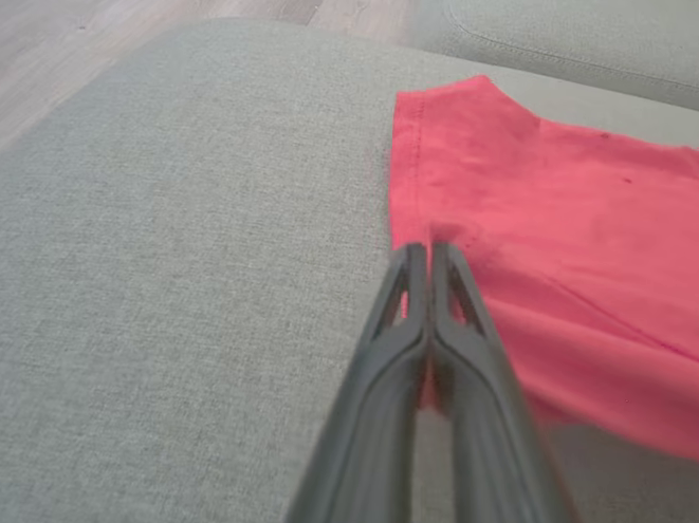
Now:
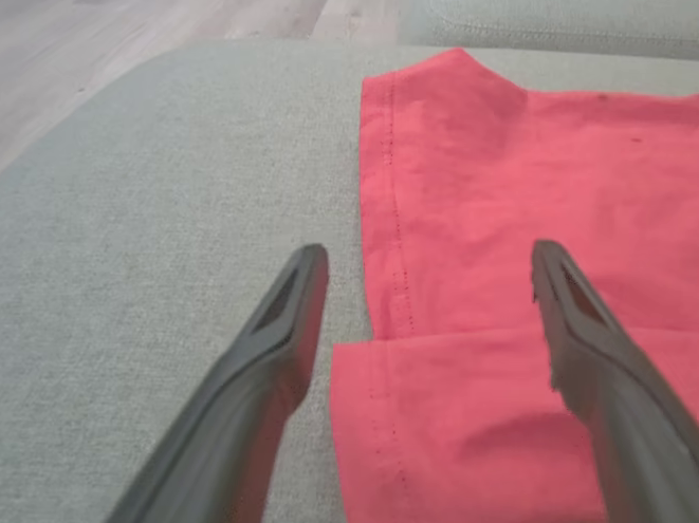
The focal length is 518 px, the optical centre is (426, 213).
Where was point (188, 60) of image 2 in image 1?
[223, 37]
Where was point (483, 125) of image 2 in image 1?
[499, 153]
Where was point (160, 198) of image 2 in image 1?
[201, 177]
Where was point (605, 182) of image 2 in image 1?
[598, 221]
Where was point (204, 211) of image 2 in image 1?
[243, 197]
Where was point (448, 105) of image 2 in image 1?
[472, 130]
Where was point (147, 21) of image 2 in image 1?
out of view
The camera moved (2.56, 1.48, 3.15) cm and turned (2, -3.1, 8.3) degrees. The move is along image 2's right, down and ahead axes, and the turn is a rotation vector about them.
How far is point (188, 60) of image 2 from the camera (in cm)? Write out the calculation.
Same point in image 1: (223, 37)
Lens distortion: small
Corrected for the turn = (223, 37) rotated by (-2, 3.1, -8.3) degrees = (235, 88)
Shift in x = 235 − 188 = 47 px
Pixels from centre = 235 − 426 = -191 px
Depth = (focal length × move right − pixels from centre × move ahead) ÷ shift = (518 × 2.56 − (-191) × 3.15) ÷ 47 = (1326.08 − (-601.65)) ÷ 47 = 1927.73 ÷ 47 = 41.0 cm
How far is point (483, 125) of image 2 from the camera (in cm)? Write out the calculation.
Same point in image 1: (499, 153)
Lens distortion: small
Corrected for the turn = (499, 153) rotated by (-2, 3.1, -8.3) degrees = (519, 159)
Shift in x = 519 − 483 = 36 px
Pixels from centre = 519 − 426 = 93 px
Depth = (focal length × move right − pixels from centre × move ahead) ÷ shift = (518 × 2.56 − 93 × 3.15) ÷ 36 = (1326.08 − 292.95) ÷ 36 = 1033.13 ÷ 36 = 28.7 cm
